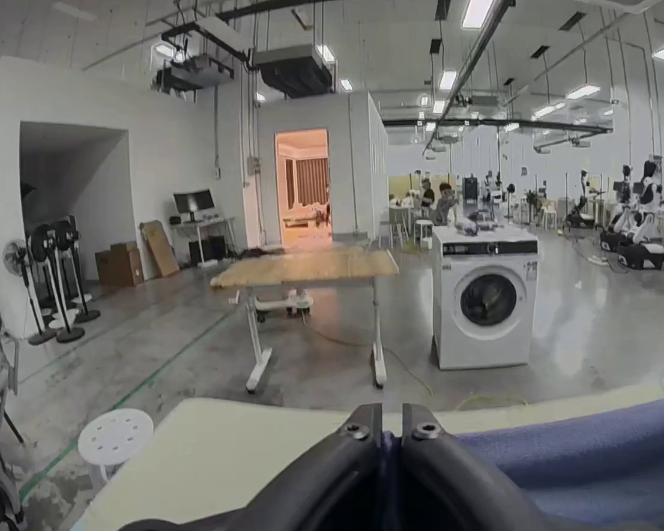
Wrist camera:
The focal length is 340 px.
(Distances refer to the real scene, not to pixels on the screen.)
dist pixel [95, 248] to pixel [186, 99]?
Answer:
10.2 ft
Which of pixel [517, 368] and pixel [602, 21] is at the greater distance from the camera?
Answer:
Pixel [602, 21]
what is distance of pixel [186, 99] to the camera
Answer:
18.6 ft
